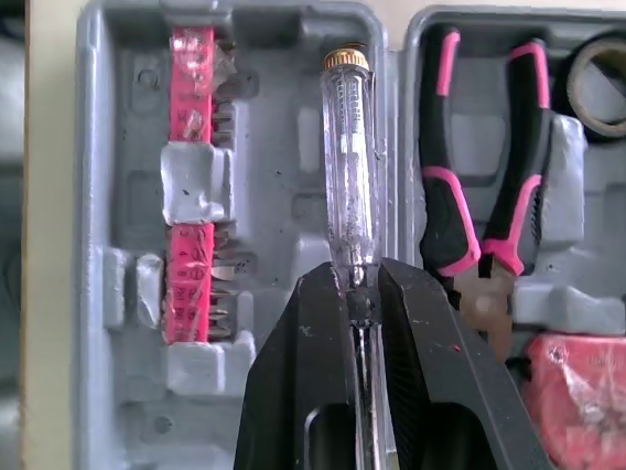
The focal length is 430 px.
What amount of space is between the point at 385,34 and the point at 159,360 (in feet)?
0.520

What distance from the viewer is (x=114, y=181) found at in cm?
17.7

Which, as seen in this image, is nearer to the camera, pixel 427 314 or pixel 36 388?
pixel 427 314

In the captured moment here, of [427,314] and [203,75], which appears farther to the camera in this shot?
[203,75]

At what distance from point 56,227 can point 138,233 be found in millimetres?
39

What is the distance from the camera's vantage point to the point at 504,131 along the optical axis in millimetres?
187

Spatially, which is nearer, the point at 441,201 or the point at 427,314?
the point at 427,314

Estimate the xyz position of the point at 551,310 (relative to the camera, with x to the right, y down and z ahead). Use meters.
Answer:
(0.102, 0.032, 0.180)

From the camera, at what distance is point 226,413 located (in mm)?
177

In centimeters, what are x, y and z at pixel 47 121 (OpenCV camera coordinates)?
(-11.1, -4.7, 18.5)

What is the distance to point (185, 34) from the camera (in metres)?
0.171

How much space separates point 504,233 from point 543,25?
0.089 meters

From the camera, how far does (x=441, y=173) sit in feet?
0.565

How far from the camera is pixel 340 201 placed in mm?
107

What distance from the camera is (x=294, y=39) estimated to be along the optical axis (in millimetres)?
181

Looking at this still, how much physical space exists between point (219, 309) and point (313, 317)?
109 mm

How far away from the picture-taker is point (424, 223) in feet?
0.574

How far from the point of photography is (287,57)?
18.5 centimetres

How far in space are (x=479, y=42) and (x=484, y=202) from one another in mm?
68

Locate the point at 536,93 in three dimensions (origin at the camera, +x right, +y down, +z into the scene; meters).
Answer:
(0.093, -0.059, 0.179)

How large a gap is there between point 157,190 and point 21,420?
0.375 feet
